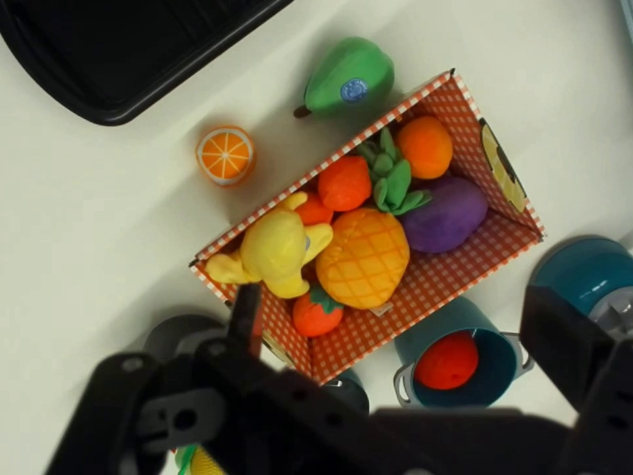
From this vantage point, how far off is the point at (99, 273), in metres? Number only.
0.498
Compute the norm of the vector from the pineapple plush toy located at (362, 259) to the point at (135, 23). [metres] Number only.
0.286
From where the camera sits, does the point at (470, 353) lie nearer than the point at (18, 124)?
nope
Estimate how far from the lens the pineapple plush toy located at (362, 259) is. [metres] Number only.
0.438
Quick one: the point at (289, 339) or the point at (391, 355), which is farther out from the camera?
point at (391, 355)
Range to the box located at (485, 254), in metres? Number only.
0.456
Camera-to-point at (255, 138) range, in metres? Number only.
0.467
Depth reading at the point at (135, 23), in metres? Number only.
0.412
